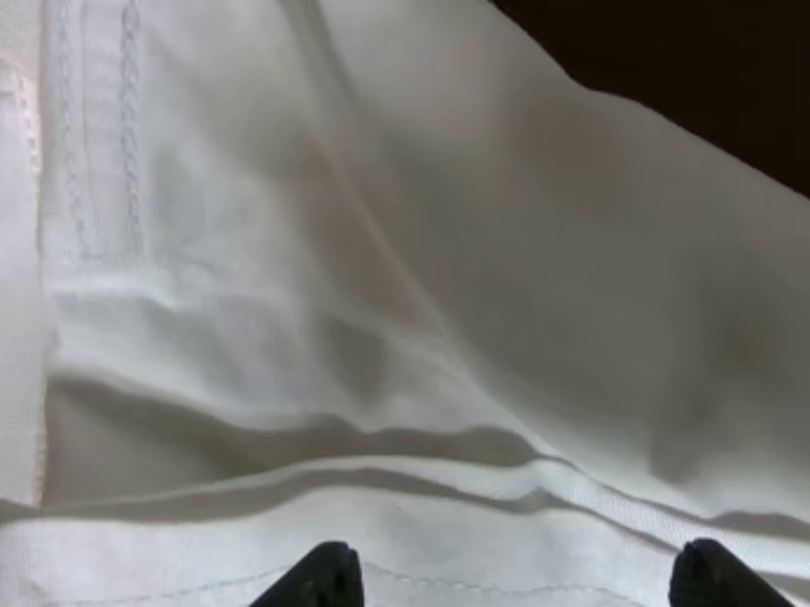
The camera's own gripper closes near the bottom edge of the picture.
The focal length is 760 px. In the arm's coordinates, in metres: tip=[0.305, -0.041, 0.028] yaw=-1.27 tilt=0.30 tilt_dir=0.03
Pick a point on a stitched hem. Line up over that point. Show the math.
Stitched hem: pixel (470, 577)
Going straight down, the gripper lands at: (498, 476)
Error right in the picture ≈ -0.004 m
Error up in the picture ≈ -0.017 m
Picture right, in the arm's axes = (cos(yaw), sin(yaw)) = (cos(-1.27), sin(-1.27)) = (0.296, -0.955)
Picture up, in the arm's axes = (-sin(yaw), cos(yaw)) = (0.955, 0.296)
Move = error right × picture right + error up × picture up = -0.004 × (0.296, -0.955) + (-0.017) × (0.955, 0.296) = (-0.017, -0.001) m
Target = tip + move = (0.305, -0.041) + (-0.017, -0.001) = (0.288, -0.042) m
Distance to move = √((-0.017)² + (-0.001)²) = 0.017 m
Lined up before the move (within 0.02 m)? 0.017 < 0.02, so yes
